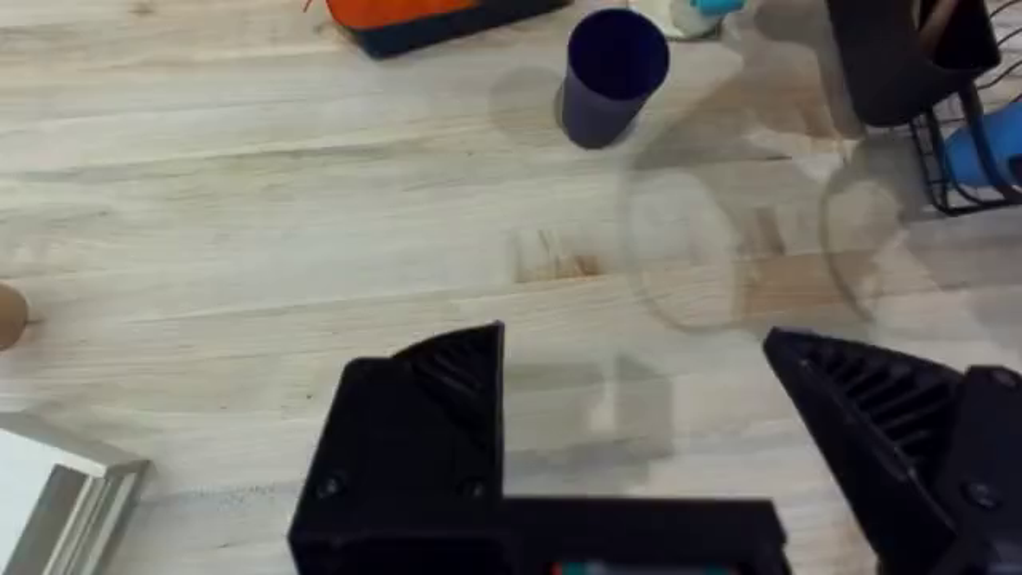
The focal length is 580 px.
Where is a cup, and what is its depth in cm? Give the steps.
Pixel: (618, 55)
Opposite edges: (568, 47), (643, 107)
Size in pixels = sqrt((643 - 568)^2 + (107 - 47)^2) = 96 px
True size ≈ 7.4 cm
Distance = focal length * true size / size in pixels = 580 * 7.4 / 96 = 44.7 cm
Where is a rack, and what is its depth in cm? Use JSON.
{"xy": [995, 90], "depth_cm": 55.0}
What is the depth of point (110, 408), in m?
0.46
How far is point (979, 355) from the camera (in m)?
0.50
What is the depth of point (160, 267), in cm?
48.4
